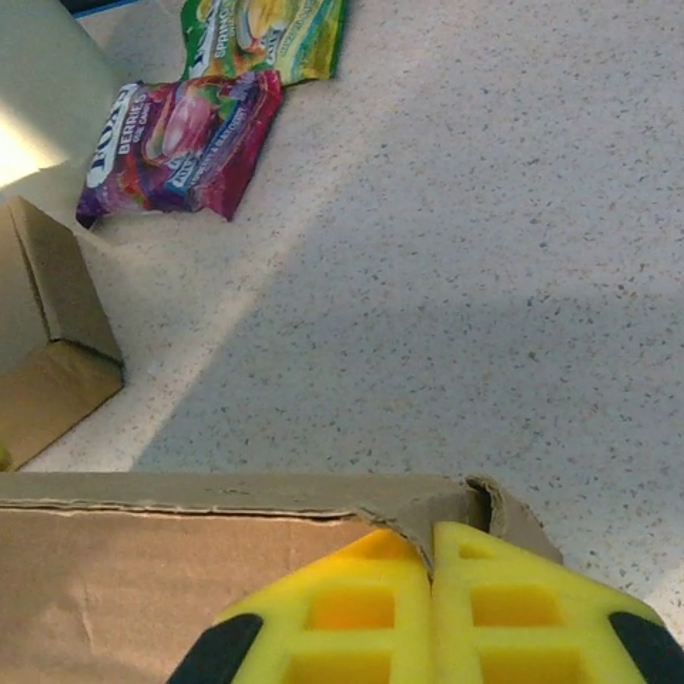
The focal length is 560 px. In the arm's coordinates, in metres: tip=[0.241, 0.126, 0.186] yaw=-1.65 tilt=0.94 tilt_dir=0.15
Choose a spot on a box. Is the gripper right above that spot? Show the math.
Box: at (44, 359)
Where the gripper would land: (554, 591)
Error right in the picture ≈ -0.291 m
Error up in the picture ≈ 0.132 m
Picture right, in the arm's axes = (cos(yaw), sin(yaw)) = (cos(-1.65), sin(-1.65)) = (-0.079, -0.997)
Picture up, in the arm's axes = (-sin(yaw), cos(yaw)) = (0.997, -0.079)
Move = error right × picture right + error up × picture up = -0.291 × (-0.079, -0.997) + 0.132 × (0.997, -0.079) = (0.155, 0.280) m
New position = tip + move = (0.241, 0.126) + (0.155, 0.280) = (0.396, 0.406) m
Distance to move = √(0.155² + 0.280²) = 0.320 m
Lined up (within 0.02 m)? 0.320 ≥ 0.02, so no
